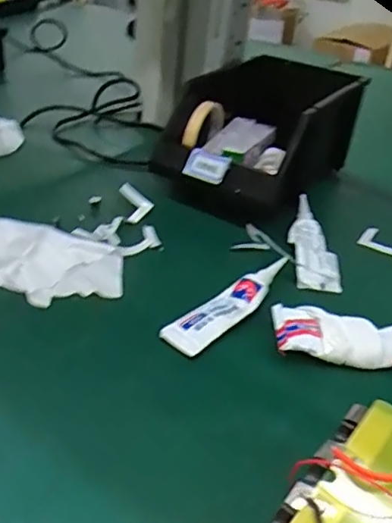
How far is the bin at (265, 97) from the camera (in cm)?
71.0
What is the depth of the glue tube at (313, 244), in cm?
60.2
